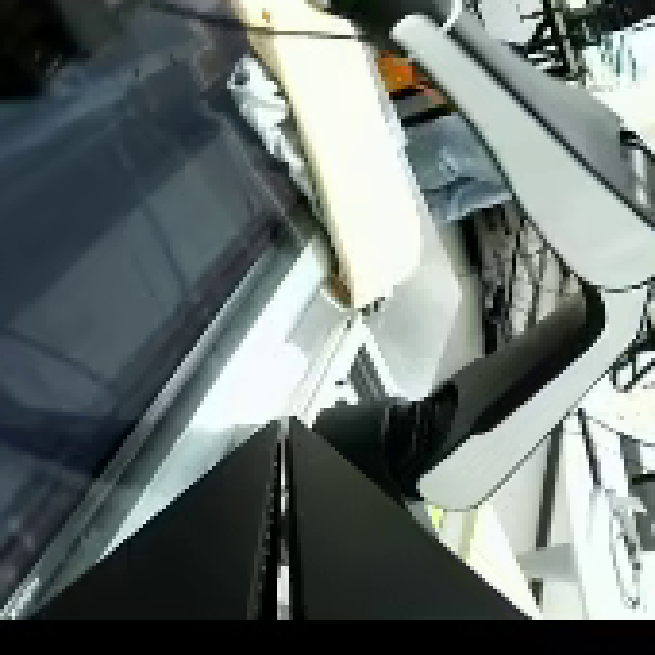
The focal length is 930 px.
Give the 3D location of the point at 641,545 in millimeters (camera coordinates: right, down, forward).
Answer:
(626, 435, 1891)

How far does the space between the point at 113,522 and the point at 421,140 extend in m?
2.176

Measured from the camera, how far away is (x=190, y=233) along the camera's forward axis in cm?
71.6

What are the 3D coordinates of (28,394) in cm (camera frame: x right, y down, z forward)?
(-17.5, 4.0, 53.5)

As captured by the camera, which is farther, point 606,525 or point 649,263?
point 606,525

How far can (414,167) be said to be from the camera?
7.413ft

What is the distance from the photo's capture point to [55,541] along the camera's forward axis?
0.401 feet

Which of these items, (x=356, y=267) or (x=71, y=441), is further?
(x=356, y=267)

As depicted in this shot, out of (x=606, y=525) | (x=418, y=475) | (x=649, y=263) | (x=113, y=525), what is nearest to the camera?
(x=113, y=525)

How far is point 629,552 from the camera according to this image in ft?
6.031

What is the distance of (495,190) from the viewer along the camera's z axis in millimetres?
2242

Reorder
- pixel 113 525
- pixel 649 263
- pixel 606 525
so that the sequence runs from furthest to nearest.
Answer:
pixel 606 525
pixel 649 263
pixel 113 525

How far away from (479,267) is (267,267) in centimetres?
293.6

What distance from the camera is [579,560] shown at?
5.268ft

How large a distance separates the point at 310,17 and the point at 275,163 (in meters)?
0.147

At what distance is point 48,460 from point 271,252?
1.109ft

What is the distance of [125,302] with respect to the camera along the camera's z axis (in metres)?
0.630

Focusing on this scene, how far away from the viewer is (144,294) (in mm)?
651

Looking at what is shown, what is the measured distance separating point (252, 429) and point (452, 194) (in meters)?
1.663

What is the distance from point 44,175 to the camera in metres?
0.578

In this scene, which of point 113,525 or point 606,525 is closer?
point 113,525

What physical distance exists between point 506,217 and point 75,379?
132.18 inches

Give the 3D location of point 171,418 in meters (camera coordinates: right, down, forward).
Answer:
(-0.110, 0.064, 0.650)
